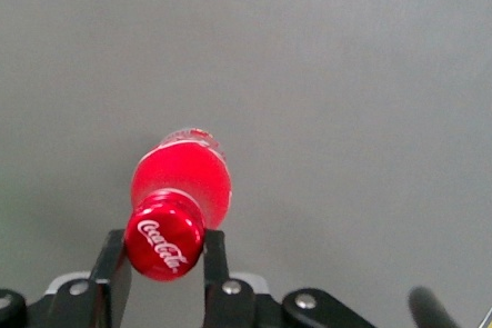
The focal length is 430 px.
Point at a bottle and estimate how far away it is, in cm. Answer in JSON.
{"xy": [178, 209], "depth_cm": 12.6}
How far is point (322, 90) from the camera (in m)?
0.411
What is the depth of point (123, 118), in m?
0.445
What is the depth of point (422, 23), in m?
0.389
